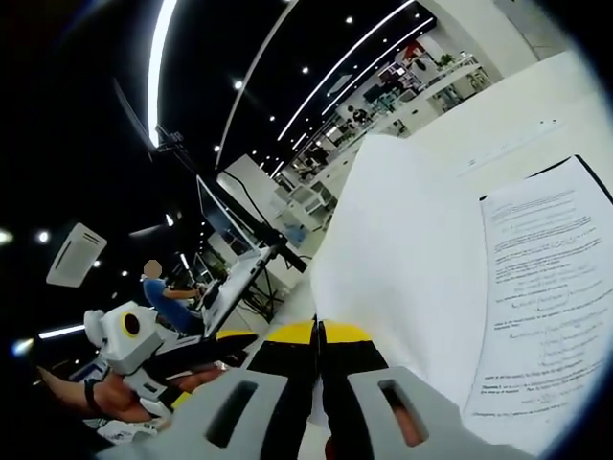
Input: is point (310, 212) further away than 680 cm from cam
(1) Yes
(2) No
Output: 2
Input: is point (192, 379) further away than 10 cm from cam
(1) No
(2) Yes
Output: 2
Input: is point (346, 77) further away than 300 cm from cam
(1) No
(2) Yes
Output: 2
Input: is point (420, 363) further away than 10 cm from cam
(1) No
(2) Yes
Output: 2
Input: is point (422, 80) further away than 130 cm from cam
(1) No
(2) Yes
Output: 2
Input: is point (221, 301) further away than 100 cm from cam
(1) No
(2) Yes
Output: 1
